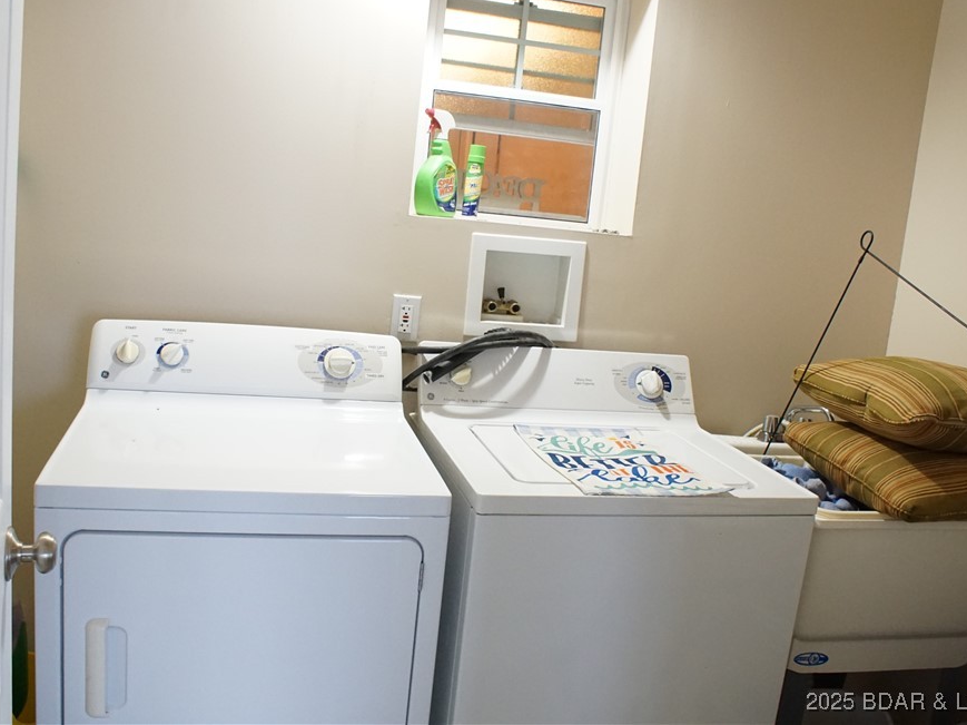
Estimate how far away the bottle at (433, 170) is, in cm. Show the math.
Edges: (441, 110), (434, 216)
Real span ≈ 27.0 cm
Span in the image = √((441 - 434)² + (216 - 110)²) = 106 px
Focal length ≈ 910 px
Distance from the camera = focal length × real span / span in the image = 910 × 27.0 / 106 = 231.8 cm
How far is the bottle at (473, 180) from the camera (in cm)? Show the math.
Edges: (478, 144), (468, 216)
Real span ≈ 19.2 cm
Span in the image = √((478 - 468)² + (216 - 144)²) = 73 px
Distance from the camera = focal length × real span / span in the image = 910 × 19.2 / 73 = 239.3 cm
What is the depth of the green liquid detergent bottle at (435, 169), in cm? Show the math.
Edges: (435, 109), (435, 216)
Real span ≈ 27.2 cm
Span in the image = 216 - 109 = 107 px
Distance from the camera = focal length × real span / span in the image = 910 × 27.2 / 107 = 231.3 cm
